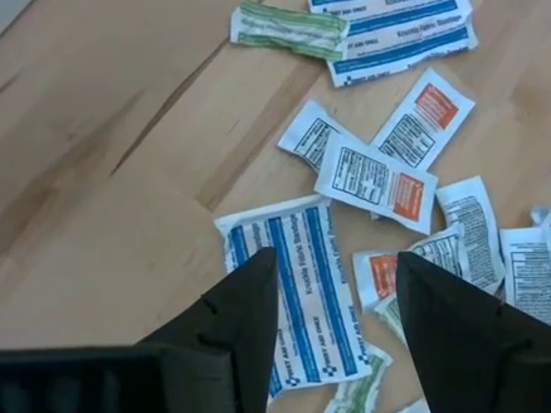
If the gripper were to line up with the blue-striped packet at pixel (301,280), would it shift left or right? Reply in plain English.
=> Compared with the jaws, the blue-striped packet at pixel (301,280) is off to the left.
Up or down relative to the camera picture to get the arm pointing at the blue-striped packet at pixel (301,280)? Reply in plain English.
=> In the wrist camera frame, the gripper points at the blue-striped packet at pixel (301,280) by going down.
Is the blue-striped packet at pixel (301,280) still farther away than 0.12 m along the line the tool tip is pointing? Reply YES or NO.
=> NO
